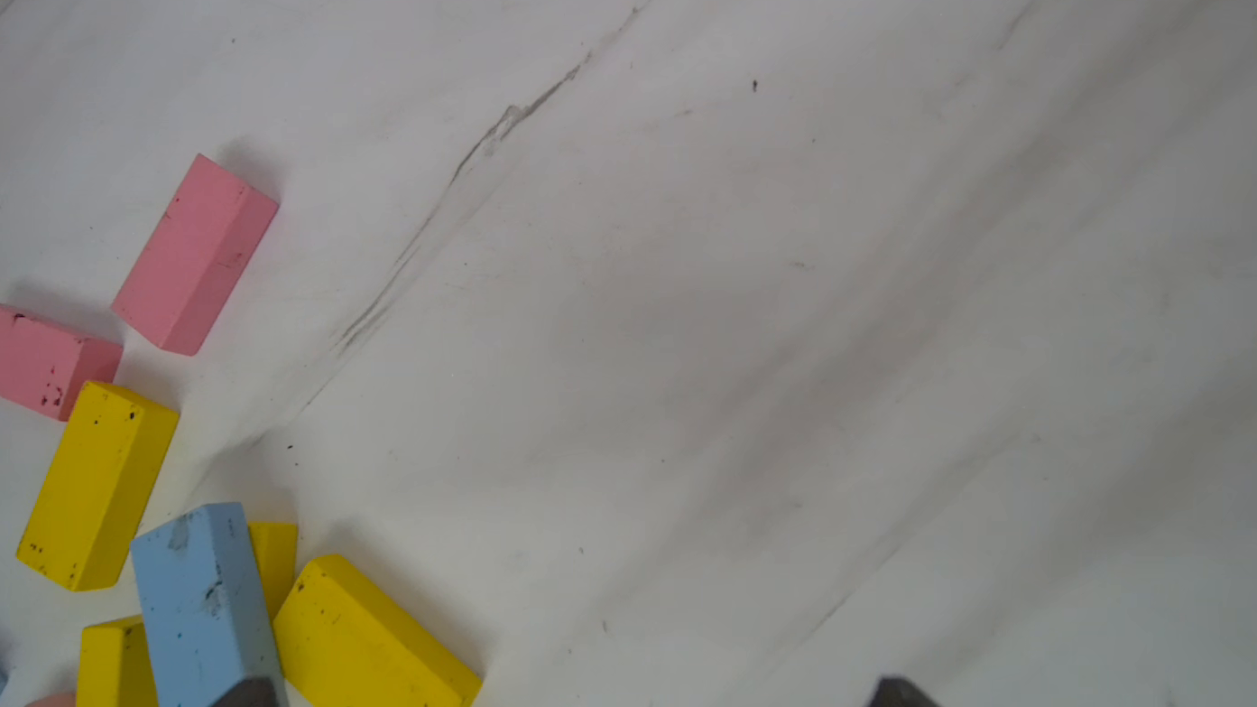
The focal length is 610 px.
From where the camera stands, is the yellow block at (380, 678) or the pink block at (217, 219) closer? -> the yellow block
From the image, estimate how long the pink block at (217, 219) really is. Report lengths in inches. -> 2.4 inches
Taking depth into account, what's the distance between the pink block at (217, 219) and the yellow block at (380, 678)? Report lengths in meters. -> 0.150 meters
